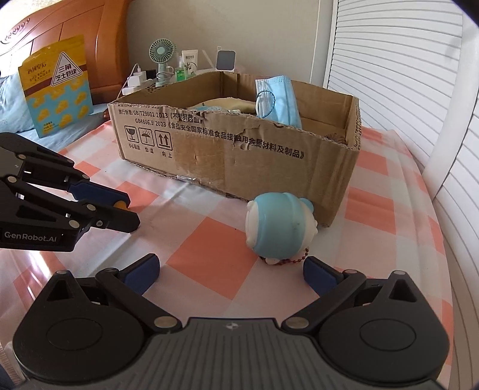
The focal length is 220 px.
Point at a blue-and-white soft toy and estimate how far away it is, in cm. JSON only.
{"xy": [281, 225], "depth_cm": 13.2}
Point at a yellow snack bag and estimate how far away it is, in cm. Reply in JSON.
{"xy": [60, 77], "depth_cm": 48.0}
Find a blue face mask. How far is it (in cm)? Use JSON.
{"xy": [277, 104], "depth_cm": 26.7}
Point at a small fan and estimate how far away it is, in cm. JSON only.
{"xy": [162, 49], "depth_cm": 65.4}
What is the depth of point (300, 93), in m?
0.33
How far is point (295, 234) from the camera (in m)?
0.13
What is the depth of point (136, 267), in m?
0.10
